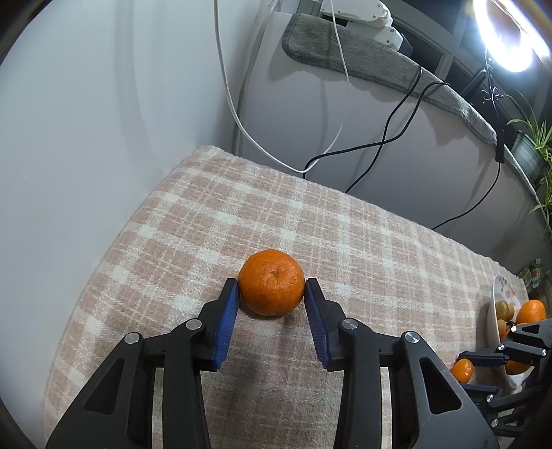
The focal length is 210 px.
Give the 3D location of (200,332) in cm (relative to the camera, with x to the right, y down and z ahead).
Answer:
(-2.8, 4.0, 7.3)

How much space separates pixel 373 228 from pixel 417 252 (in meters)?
0.063

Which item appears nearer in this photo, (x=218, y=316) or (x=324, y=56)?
(x=218, y=316)

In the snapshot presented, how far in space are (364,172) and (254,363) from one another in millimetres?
372

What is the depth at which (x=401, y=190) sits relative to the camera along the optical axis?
0.370 metres

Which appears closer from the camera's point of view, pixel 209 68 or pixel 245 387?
pixel 245 387

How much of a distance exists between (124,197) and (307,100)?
0.299 meters

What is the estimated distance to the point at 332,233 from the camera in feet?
0.591

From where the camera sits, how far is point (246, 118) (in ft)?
1.103

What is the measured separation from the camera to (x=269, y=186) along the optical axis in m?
0.201

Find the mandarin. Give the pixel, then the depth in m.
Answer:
(272, 282), 0.107 m

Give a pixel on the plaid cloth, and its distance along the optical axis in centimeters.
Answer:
(362, 242), 18.2 centimeters

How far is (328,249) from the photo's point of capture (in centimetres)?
16.8

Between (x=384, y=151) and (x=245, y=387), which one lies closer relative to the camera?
(x=245, y=387)

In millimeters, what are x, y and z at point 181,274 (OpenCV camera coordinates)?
(-58, 29, 126)

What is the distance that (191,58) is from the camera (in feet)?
0.439

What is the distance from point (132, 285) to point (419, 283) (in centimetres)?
23.8

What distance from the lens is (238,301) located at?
4.73 inches

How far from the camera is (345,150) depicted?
31.9 centimetres
